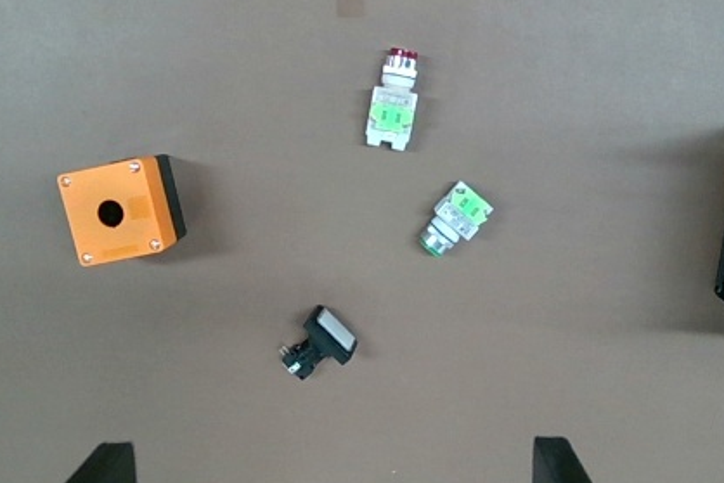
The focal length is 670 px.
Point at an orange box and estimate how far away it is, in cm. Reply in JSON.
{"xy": [123, 212], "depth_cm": 54.6}
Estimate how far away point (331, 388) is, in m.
0.624
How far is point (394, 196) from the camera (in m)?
0.595
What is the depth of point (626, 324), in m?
0.610
